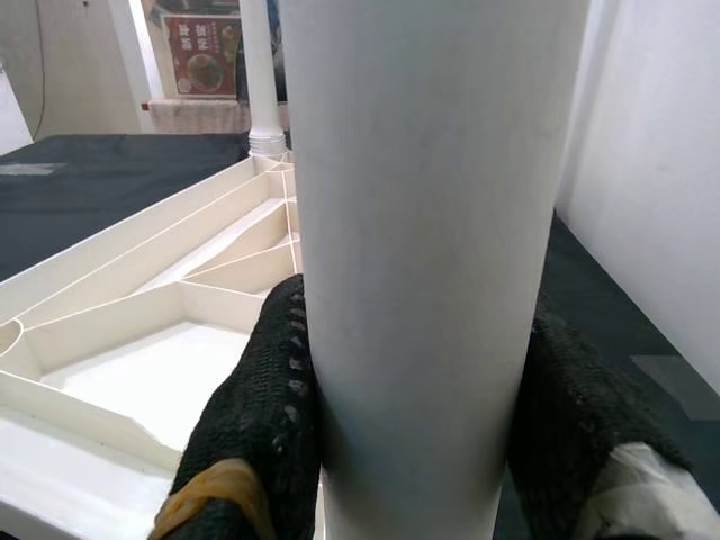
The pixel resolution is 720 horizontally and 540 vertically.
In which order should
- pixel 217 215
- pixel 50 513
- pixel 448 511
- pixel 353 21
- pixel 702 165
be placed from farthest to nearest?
pixel 217 215 > pixel 702 165 > pixel 50 513 > pixel 448 511 > pixel 353 21

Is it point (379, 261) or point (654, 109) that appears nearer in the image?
point (379, 261)

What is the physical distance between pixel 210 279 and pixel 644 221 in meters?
0.349

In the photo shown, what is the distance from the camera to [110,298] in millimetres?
337

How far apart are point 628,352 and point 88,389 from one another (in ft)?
1.096

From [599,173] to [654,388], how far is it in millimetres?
262

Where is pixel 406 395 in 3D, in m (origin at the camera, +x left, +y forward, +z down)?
(-0.006, 0.060, 0.017)

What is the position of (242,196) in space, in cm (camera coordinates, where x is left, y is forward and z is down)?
(12.8, 48.2, -7.8)

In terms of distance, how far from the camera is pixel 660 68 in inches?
14.39

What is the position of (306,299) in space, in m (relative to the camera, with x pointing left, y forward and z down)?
(0.008, 0.066, 0.004)

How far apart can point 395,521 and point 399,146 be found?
0.190 ft

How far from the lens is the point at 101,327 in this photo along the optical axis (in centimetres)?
28.9

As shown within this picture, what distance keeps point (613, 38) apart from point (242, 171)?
0.418 meters

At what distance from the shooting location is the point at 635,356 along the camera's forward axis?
29.3cm

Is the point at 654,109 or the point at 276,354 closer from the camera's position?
the point at 276,354

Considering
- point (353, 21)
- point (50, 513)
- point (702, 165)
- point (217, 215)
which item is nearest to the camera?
point (353, 21)

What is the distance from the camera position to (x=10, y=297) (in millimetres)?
316

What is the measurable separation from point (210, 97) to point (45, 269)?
86.6 centimetres

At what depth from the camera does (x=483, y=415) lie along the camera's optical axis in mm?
65

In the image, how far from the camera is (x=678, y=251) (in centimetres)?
33.0

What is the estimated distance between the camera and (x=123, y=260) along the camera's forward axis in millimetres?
352

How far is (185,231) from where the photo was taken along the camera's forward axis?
409 mm

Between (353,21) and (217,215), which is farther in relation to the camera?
(217,215)
